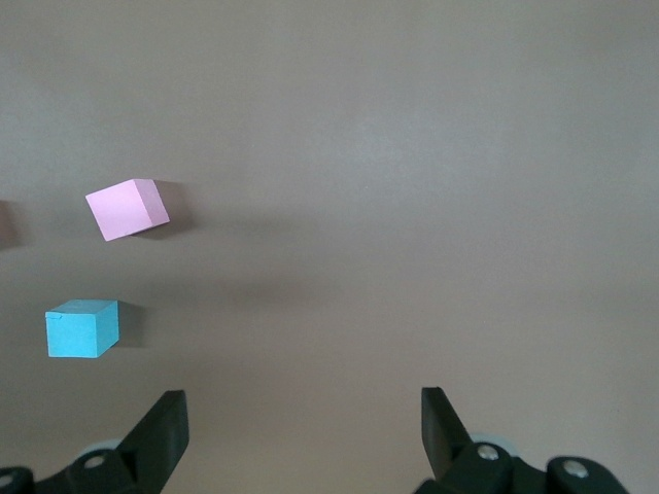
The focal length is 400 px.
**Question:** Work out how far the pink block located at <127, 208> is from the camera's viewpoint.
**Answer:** Maybe 471 millimetres.

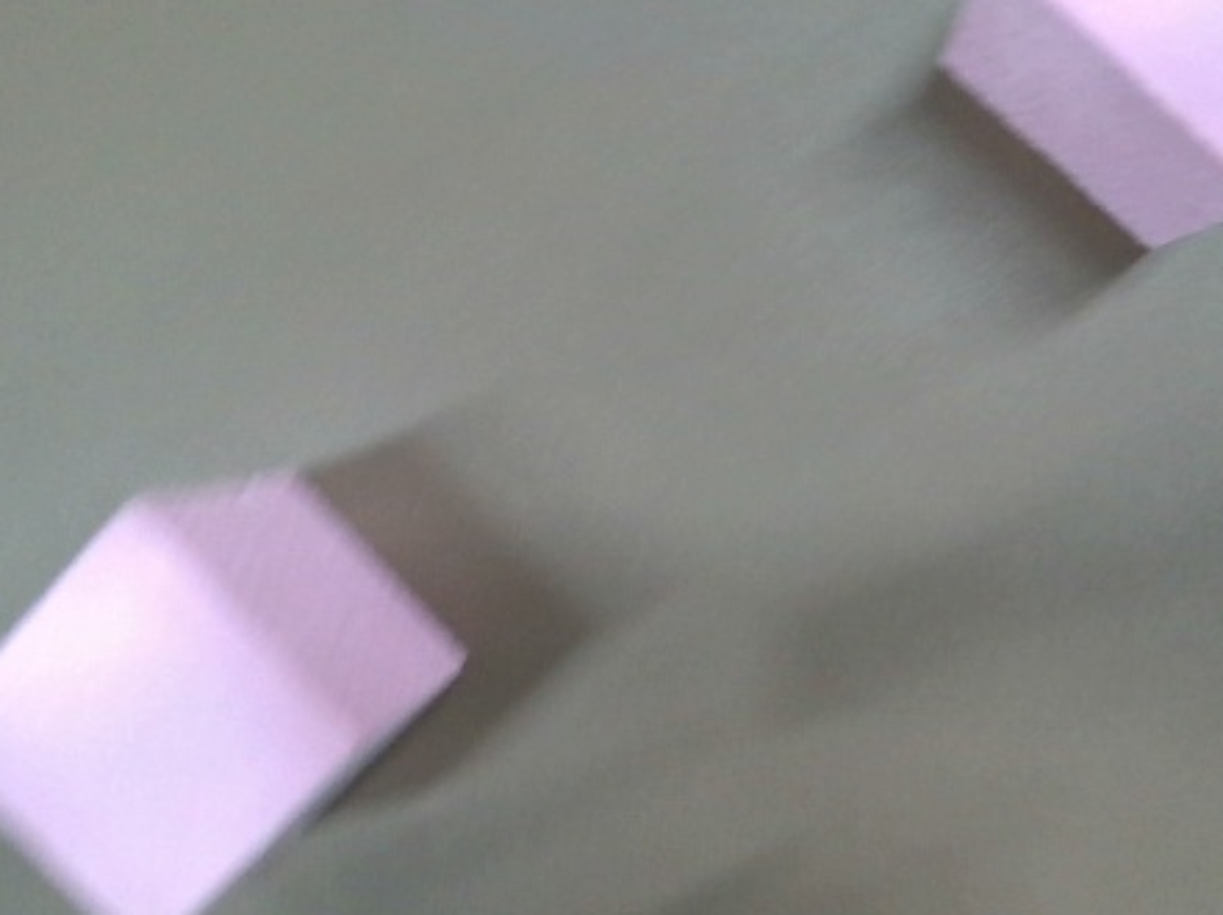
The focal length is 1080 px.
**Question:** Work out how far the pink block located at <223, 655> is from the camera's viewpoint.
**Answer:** Maybe 190 millimetres.

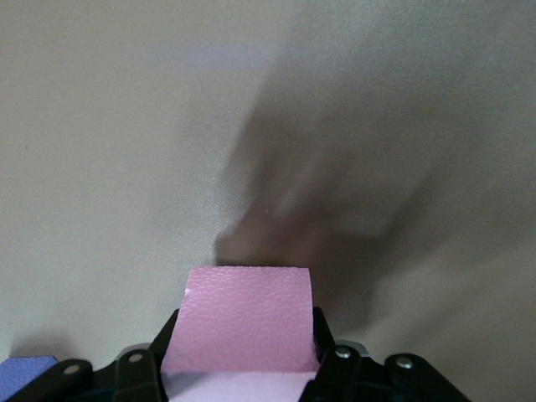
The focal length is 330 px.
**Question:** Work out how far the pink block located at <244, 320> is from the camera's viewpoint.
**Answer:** Maybe 130 millimetres.

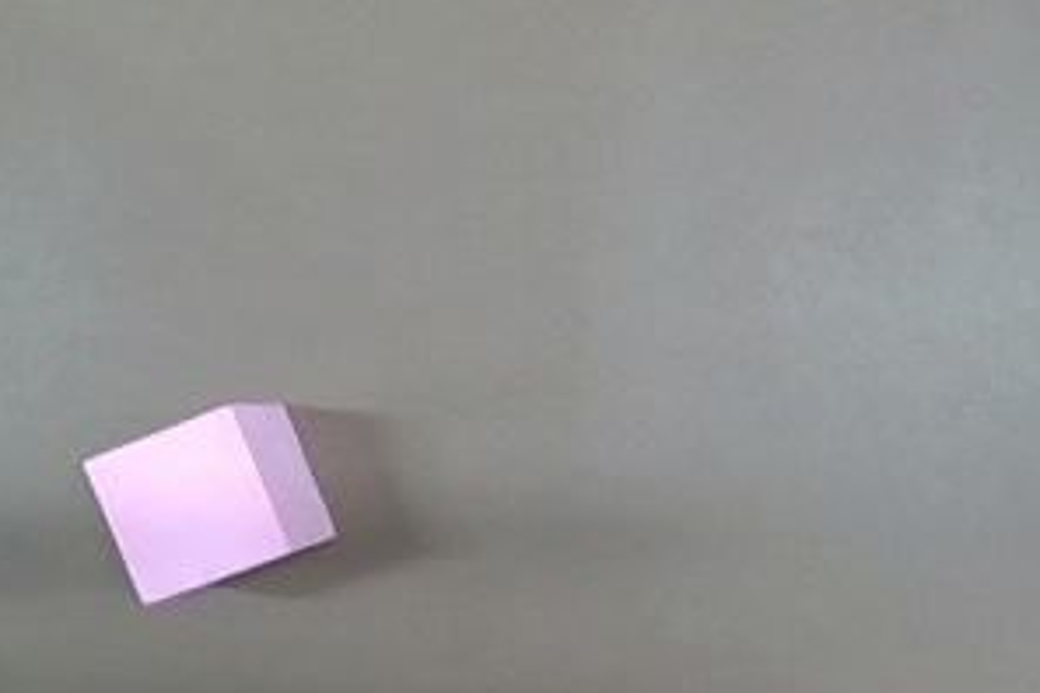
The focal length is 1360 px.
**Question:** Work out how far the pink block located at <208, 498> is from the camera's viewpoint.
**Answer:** Maybe 503 millimetres.

